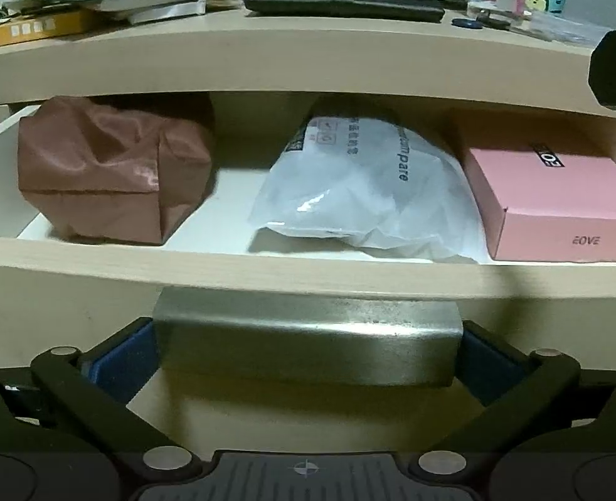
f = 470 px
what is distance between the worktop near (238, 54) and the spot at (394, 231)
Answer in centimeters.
16.6cm

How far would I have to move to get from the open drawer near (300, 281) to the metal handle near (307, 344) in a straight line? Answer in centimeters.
2.3cm

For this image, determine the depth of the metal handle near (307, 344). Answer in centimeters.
12.2cm

